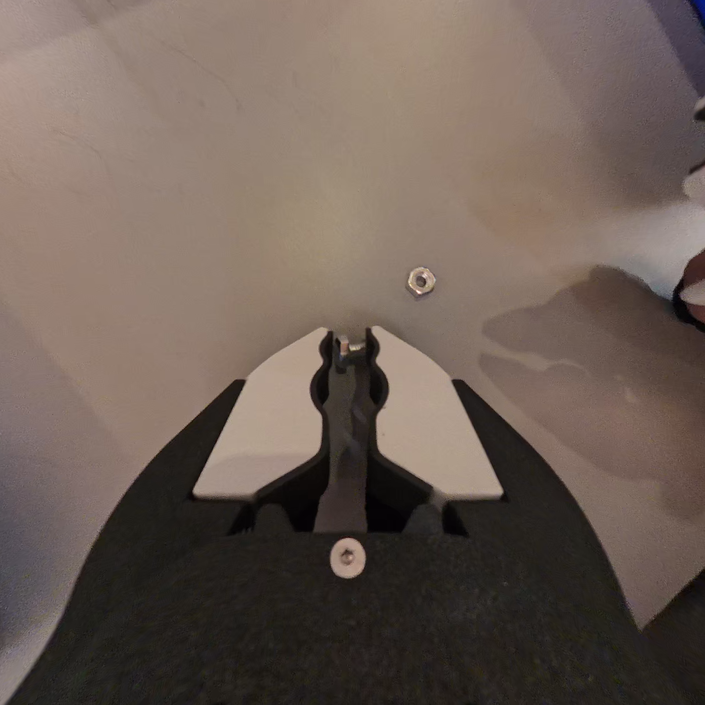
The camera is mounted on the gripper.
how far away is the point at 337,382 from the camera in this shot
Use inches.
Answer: The point at 337,382 sits about 5.9 inches away.
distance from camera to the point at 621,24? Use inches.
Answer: Around 7.1 inches.
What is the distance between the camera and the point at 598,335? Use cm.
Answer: Estimated at 17.0 centimeters.
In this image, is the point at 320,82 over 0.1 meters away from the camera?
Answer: yes
